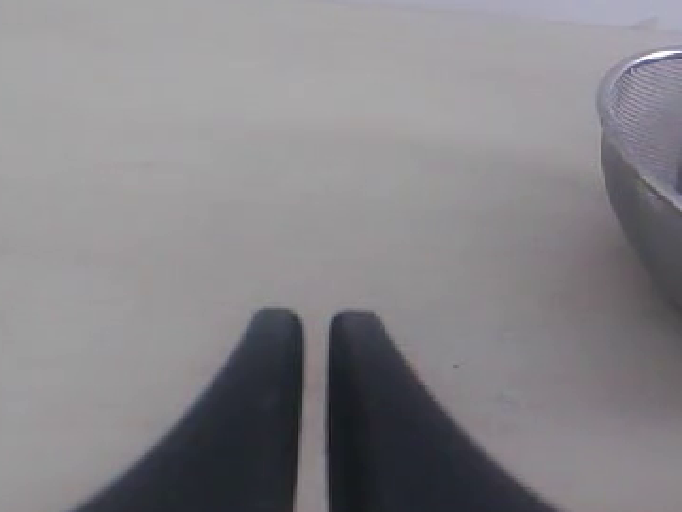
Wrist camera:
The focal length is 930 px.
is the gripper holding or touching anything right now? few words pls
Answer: No, nothing visible
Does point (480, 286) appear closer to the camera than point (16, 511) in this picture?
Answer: No.
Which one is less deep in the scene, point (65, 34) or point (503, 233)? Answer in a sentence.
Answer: From the camera's viewpoint, the closer of point (65, 34) and point (503, 233) is point (503, 233).
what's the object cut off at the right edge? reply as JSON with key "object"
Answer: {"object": "silver metal mesh bowl or strainer"}
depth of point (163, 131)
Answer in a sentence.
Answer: Measured from the camera, point (163, 131) is 19.3 inches away.
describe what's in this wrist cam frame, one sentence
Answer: Two dark gripper fingers point out over a pale, mostly bare surface, with a silver metal mesh bowl or strainer partly in view at the right edge.
